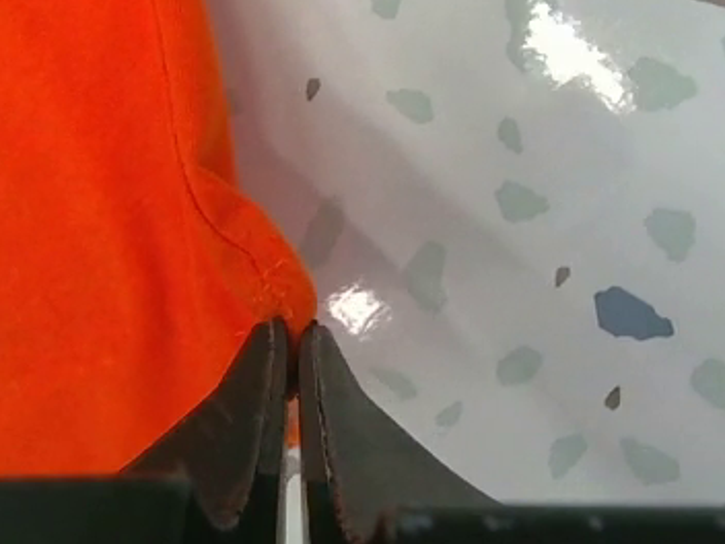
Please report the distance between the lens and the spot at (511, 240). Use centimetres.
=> 19.3
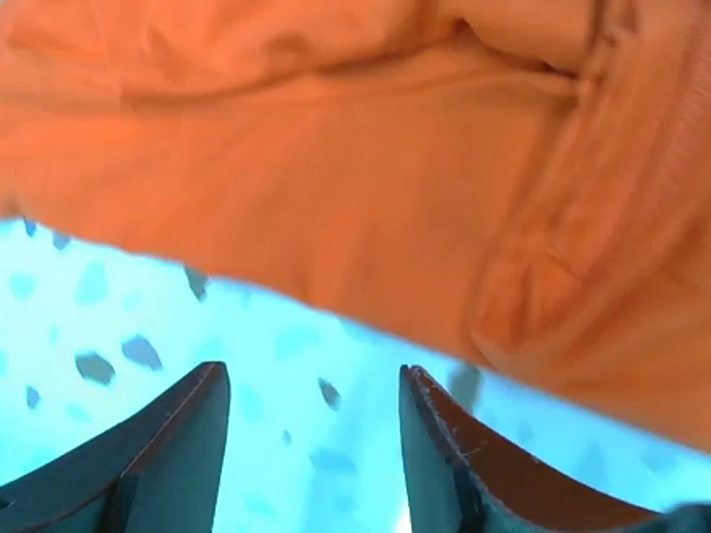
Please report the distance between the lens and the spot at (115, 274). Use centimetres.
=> 24.9
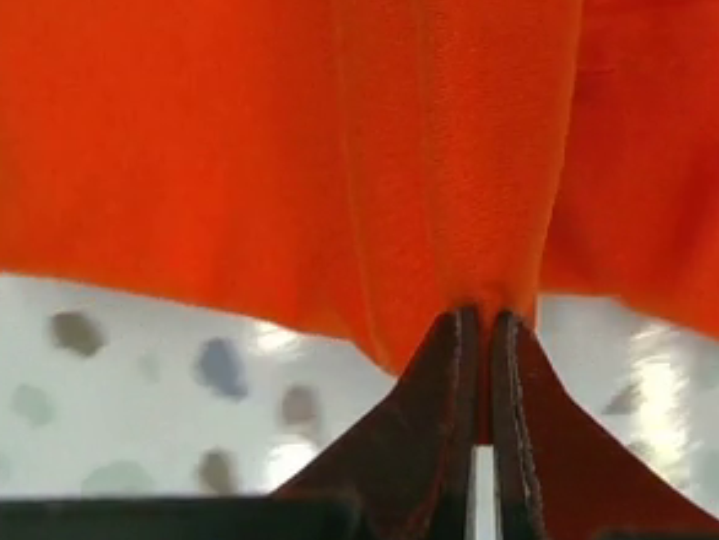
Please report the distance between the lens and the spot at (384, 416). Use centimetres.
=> 10.4
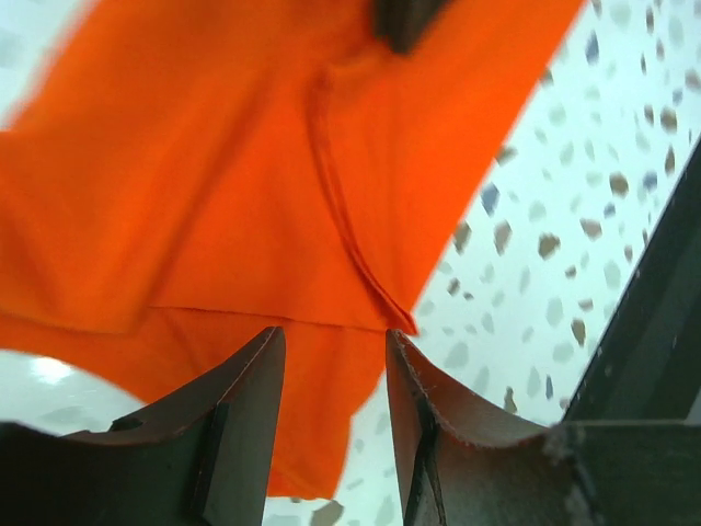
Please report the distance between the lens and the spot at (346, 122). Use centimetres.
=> 22.4
